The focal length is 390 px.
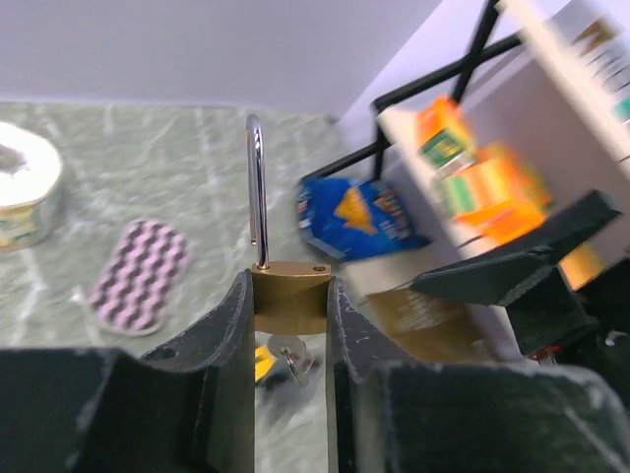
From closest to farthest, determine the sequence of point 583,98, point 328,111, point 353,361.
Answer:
point 353,361
point 583,98
point 328,111

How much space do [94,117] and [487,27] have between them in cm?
55.8

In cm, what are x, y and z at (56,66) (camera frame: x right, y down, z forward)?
(-33.4, -22.4, 49.6)

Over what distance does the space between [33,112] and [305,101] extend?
497 millimetres

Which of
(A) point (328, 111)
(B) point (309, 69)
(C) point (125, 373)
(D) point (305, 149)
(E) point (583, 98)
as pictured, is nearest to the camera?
(C) point (125, 373)

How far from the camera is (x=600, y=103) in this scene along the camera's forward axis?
0.400m

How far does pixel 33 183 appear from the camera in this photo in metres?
0.371

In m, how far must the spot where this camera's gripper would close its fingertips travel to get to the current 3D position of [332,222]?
0.521

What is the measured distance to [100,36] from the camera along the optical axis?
1.603 ft

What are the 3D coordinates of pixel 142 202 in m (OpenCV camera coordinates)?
(-0.238, -0.051, 0.533)

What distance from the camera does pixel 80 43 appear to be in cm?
48.4

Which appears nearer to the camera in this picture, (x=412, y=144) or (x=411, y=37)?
(x=412, y=144)

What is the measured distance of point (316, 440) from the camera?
502 mm

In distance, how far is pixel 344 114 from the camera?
0.928 meters

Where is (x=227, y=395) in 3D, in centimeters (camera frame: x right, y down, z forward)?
(-1.7, 3.1, 7.7)

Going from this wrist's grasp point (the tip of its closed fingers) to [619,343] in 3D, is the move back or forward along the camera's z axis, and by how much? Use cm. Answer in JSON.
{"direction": "forward", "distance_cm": 5.6}

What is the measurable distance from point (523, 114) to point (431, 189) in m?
0.258

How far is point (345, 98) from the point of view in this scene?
871mm

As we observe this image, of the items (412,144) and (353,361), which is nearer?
(353,361)

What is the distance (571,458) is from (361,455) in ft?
0.114

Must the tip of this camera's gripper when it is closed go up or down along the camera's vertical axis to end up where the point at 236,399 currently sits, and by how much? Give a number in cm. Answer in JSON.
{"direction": "down", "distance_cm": 1.8}

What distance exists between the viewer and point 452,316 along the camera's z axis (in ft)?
2.381

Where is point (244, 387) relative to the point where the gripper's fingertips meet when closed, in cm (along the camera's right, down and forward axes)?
(-1.1, 1.9, -5.4)

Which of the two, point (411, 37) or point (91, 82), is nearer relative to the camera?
point (91, 82)

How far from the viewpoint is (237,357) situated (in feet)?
0.280

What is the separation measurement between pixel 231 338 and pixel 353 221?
0.609 m

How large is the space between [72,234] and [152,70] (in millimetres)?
276
